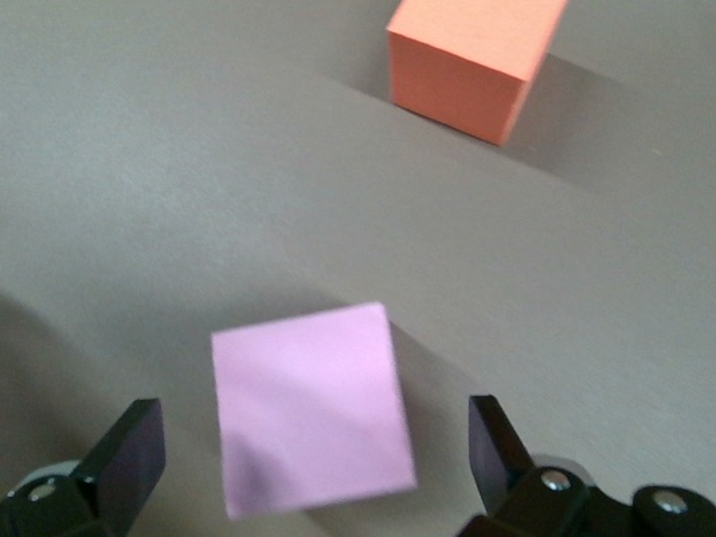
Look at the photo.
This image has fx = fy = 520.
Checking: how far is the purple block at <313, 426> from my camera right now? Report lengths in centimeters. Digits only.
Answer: 17
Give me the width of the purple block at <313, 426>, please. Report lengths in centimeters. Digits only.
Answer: 6
